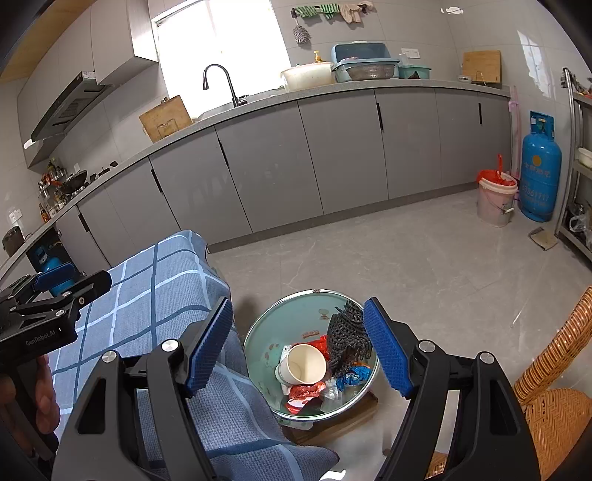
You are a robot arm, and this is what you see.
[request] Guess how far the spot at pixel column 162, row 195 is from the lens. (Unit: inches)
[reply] 44.7 in
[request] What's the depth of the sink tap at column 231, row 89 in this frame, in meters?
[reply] 1.193 m
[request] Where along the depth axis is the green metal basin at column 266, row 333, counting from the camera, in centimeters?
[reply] 38.8 cm
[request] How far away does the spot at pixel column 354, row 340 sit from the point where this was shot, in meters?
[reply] 0.315 m
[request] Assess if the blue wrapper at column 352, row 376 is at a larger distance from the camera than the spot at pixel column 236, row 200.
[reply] nope
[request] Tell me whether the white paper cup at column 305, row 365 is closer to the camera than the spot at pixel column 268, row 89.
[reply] yep
